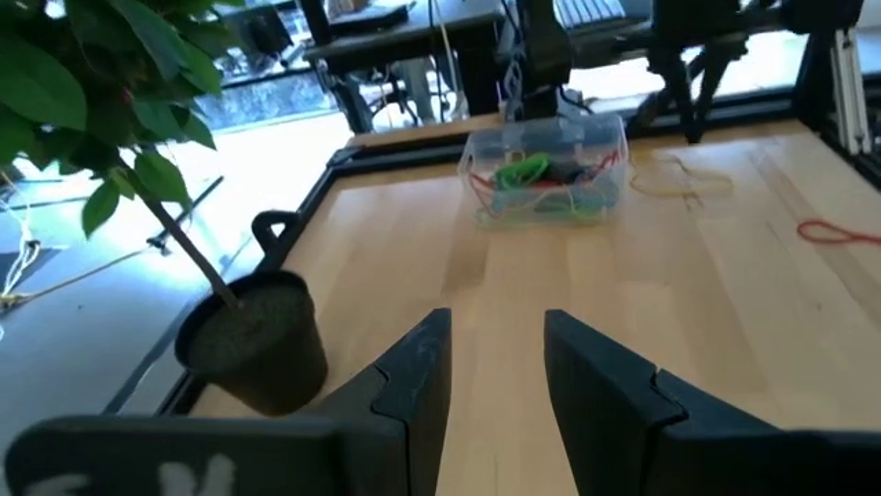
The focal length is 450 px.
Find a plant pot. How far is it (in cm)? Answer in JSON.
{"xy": [252, 350], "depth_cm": 37.2}
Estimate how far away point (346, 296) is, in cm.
53.7
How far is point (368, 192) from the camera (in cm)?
72.9
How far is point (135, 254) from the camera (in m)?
2.69
